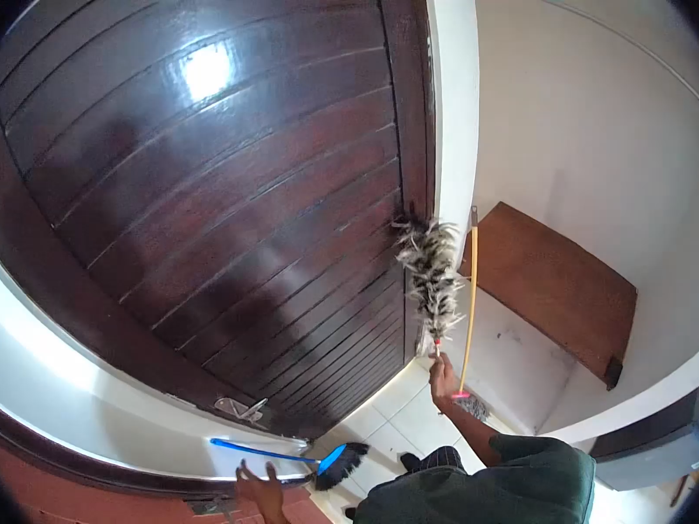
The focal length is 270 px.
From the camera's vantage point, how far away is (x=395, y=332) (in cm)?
111.7

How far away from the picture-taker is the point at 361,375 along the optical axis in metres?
1.149

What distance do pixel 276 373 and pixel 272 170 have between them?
571 millimetres

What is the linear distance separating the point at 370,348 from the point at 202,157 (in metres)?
0.918

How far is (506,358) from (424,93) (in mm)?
1553

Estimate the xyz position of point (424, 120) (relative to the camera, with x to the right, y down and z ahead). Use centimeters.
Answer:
(17.6, -33.2, 54.8)

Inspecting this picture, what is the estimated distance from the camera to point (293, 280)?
1.859 ft

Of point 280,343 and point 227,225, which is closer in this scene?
point 227,225

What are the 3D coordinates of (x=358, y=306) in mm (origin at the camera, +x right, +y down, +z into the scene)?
(28, 133, 800)

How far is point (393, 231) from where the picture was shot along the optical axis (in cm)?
70.0

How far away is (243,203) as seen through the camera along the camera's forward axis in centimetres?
39.4

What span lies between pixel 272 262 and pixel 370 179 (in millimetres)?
268

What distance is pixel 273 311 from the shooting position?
57.8 cm

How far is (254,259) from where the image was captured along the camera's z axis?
0.479 metres

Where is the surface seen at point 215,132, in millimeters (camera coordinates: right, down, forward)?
(-185, -178, 307)

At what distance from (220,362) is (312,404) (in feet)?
1.966

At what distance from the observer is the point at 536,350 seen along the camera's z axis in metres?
1.356

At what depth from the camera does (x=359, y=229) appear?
0.621 metres

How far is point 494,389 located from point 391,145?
4.961 feet
